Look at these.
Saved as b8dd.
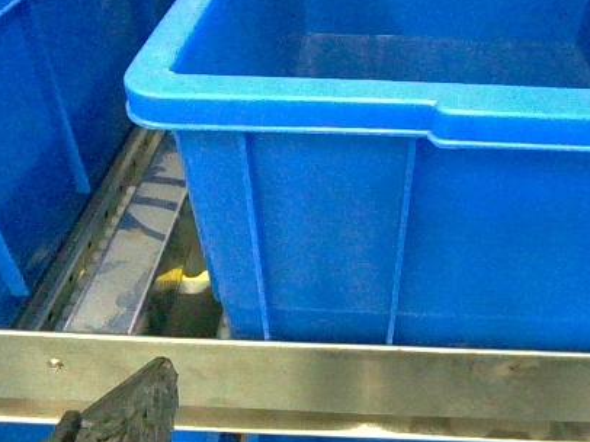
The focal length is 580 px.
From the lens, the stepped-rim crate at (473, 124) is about 193 mm away.
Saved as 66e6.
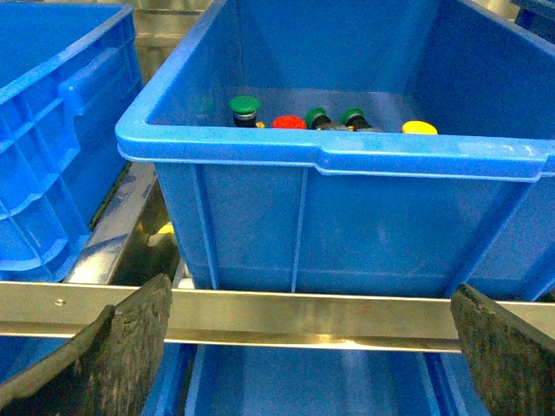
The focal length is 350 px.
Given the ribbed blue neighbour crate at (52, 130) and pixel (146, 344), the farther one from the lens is the ribbed blue neighbour crate at (52, 130).
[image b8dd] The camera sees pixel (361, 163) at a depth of 223 mm.
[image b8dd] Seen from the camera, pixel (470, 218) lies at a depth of 238 mm.
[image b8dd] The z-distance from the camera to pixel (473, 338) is 297 mm.
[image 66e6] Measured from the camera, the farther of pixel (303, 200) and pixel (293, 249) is pixel (293, 249).
